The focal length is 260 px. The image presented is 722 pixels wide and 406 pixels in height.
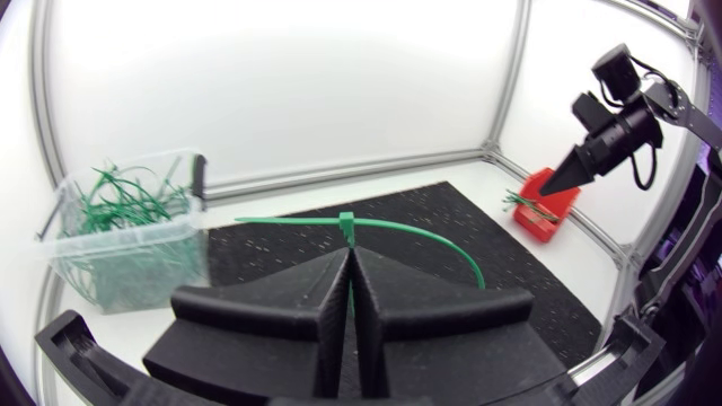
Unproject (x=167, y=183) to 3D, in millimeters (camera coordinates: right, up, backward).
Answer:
(-283, 1, -324)

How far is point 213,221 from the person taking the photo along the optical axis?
0.453m

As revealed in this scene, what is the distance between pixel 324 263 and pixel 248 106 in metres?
0.470

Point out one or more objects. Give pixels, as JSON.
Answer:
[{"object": "looped cable tie", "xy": [389, 224]}, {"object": "clear bin", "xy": [129, 235]}]

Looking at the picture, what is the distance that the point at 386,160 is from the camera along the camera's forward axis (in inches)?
27.29

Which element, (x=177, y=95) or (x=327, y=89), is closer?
(x=177, y=95)

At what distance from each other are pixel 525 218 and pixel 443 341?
639 millimetres

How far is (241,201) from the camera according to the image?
517 millimetres

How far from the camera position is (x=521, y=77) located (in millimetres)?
725

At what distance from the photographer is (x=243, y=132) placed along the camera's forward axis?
49.2cm

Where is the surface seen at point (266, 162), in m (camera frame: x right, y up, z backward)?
(-0.188, 0.047, -0.556)

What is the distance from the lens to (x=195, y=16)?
32.1 centimetres

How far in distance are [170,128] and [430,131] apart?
686 millimetres

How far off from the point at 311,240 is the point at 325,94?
1.016ft

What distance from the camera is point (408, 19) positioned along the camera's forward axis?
1.671 feet

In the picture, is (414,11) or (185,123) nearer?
(185,123)

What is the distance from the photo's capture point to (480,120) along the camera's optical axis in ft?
2.718

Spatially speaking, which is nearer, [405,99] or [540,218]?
[540,218]
